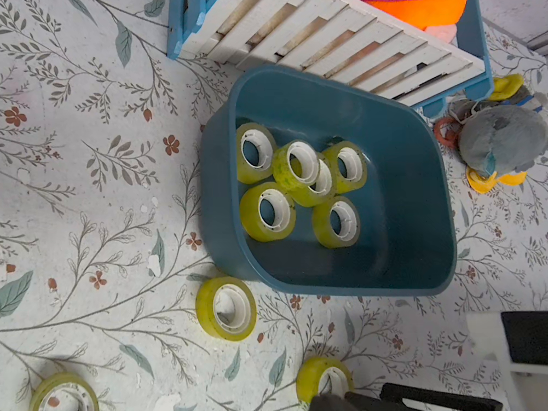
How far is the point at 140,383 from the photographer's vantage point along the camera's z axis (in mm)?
253

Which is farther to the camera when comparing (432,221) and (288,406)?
(432,221)

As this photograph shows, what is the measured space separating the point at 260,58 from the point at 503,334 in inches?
10.91

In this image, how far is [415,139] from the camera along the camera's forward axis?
0.444 metres

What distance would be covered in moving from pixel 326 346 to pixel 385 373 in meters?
0.082

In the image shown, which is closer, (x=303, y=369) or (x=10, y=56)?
(x=10, y=56)

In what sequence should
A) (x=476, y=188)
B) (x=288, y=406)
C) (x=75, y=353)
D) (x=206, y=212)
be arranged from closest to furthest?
(x=75, y=353) → (x=206, y=212) → (x=288, y=406) → (x=476, y=188)

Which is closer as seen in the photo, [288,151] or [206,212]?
[206,212]

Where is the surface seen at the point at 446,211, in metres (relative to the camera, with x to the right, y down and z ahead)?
(0.155, 0.005, 0.428)

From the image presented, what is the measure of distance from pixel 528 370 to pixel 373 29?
258mm

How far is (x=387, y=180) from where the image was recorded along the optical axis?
469 millimetres

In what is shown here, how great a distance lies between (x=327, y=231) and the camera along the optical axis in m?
0.392

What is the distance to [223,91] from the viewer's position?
1.188ft

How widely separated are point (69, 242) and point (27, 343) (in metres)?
0.070

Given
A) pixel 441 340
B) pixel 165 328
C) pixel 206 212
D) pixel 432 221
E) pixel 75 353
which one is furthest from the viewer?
pixel 441 340

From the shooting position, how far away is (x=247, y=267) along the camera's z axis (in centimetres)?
27.6

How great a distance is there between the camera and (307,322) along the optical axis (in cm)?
37.2

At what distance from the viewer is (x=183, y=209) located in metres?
0.307

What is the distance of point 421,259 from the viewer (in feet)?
1.411

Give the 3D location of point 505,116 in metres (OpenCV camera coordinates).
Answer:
(0.263, -0.102, 0.563)

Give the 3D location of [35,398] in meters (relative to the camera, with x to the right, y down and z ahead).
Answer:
(-0.143, 0.113, 0.193)

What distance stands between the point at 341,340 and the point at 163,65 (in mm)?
298

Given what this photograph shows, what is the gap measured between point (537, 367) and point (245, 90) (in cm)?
26.3
